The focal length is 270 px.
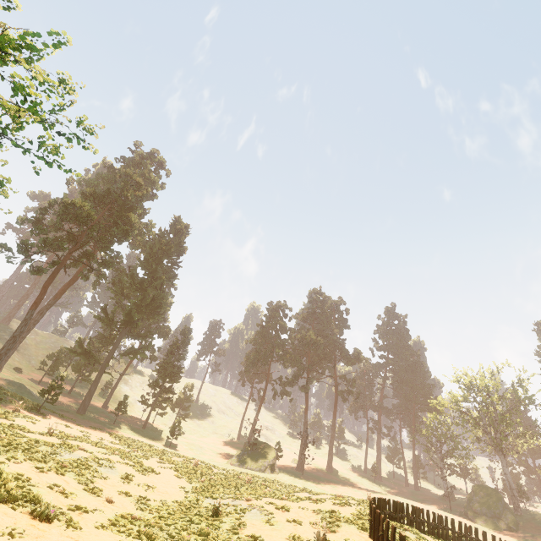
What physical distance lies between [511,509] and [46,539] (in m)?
60.4

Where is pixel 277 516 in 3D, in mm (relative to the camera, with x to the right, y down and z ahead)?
(365, 12482, 13750)

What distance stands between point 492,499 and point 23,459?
59516mm

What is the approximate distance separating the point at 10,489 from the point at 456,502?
68.3m

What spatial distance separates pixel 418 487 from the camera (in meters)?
56.7

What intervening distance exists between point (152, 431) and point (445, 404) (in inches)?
2087

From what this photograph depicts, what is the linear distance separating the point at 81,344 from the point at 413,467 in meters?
68.9

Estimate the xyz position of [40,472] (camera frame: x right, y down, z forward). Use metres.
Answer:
(-10.17, 8.94, 11.99)

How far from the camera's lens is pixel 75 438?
2027cm

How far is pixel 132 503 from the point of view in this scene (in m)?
13.0

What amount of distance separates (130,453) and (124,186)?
34779mm

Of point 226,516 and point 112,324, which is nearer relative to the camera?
point 226,516

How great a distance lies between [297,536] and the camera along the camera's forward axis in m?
11.9

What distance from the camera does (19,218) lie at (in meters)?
30.8

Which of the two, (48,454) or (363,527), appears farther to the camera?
(48,454)

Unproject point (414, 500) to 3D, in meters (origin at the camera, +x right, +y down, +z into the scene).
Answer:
(26.69, 42.50, 50.09)

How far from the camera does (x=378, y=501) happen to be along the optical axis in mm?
14773

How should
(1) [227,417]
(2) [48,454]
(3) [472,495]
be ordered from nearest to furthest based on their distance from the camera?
(2) [48,454] → (3) [472,495] → (1) [227,417]

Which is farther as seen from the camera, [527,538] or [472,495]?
[472,495]

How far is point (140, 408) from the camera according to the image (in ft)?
192

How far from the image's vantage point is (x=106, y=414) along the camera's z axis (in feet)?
129

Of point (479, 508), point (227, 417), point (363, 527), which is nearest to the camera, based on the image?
point (363, 527)

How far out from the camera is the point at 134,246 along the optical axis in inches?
1837
